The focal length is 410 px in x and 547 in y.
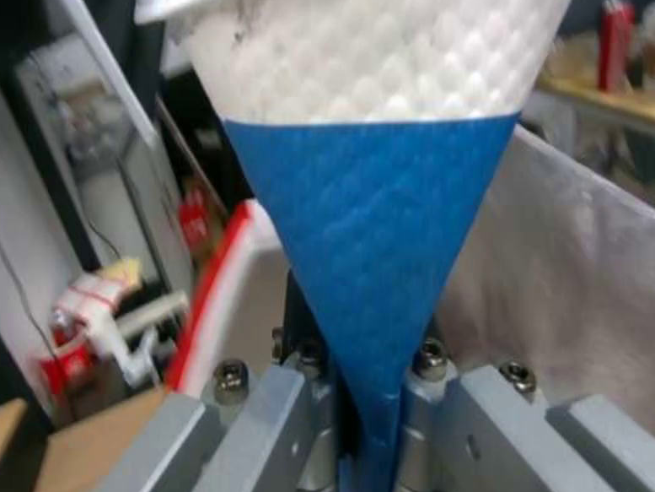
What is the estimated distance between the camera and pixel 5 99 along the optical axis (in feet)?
3.218

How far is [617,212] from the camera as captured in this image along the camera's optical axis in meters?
0.251

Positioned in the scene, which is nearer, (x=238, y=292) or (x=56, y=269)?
(x=238, y=292)

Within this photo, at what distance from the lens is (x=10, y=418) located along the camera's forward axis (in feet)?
1.886

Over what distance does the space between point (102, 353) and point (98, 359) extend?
0.073 feet

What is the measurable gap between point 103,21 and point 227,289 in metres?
0.884

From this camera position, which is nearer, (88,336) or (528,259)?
(528,259)

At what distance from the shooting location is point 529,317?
0.334 m

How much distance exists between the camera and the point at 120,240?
1.565 meters

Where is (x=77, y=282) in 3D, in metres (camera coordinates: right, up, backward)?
(-0.749, -0.082, -1.184)

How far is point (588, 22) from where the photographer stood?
1059 mm

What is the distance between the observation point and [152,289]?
1.203 m

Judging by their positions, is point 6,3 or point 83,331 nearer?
point 6,3

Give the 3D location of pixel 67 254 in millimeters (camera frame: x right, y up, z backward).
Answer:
(-761, -19, -1156)

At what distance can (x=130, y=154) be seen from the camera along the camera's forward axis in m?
1.650

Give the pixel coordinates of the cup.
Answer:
(371, 187)

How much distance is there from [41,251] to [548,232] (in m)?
1.168

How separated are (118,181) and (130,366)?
0.736 meters
